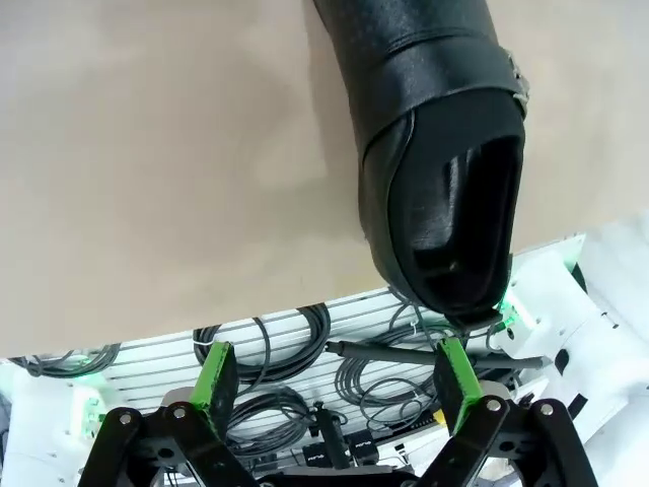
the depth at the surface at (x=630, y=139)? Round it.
0.27 meters
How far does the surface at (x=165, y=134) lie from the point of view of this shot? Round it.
0.18 meters
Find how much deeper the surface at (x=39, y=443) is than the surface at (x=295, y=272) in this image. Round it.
0.07 meters
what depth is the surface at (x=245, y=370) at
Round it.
0.49 meters
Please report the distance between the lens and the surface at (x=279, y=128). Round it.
0.19 meters
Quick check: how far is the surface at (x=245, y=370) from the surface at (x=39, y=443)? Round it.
0.33 meters
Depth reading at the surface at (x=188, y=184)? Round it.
0.20 meters
